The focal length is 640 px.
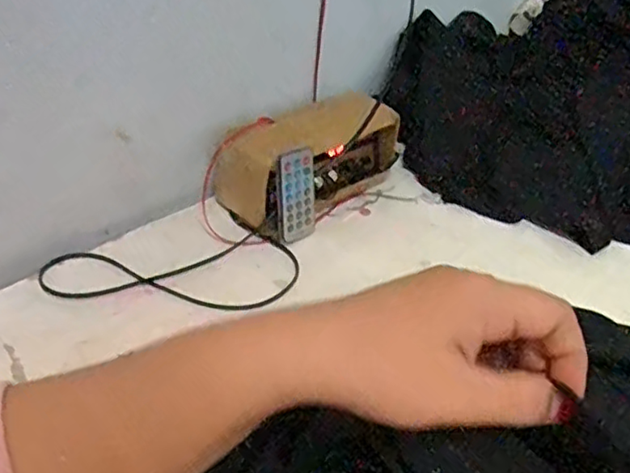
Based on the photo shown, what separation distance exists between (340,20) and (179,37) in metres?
0.222

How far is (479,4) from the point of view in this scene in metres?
0.879

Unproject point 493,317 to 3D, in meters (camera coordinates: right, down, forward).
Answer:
(0.071, 0.032, 0.253)

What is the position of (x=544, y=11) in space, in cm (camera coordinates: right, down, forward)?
(33.7, -32.9, 93.4)

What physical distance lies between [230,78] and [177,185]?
112mm

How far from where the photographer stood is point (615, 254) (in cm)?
61.3

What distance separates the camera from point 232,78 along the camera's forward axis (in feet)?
1.935

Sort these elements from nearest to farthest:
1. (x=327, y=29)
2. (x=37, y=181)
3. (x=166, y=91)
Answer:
1. (x=37, y=181)
2. (x=166, y=91)
3. (x=327, y=29)

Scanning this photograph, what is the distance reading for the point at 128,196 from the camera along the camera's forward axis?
0.568 metres

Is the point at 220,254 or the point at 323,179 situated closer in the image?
the point at 220,254

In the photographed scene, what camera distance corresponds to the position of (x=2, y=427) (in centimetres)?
26.7

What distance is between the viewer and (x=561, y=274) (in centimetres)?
57.9

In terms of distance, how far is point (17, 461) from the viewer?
0.856 feet

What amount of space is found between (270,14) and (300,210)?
0.591 ft

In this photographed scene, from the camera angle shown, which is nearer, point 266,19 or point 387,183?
point 266,19

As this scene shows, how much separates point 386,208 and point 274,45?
7.63 inches

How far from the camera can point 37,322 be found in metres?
0.497

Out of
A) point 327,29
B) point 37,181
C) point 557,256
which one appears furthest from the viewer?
point 327,29

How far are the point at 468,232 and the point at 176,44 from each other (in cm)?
32.2

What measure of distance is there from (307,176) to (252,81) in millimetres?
115

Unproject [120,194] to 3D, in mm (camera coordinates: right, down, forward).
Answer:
(-171, -37, 561)

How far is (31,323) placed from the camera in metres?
0.495

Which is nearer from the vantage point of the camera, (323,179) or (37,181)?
(37,181)
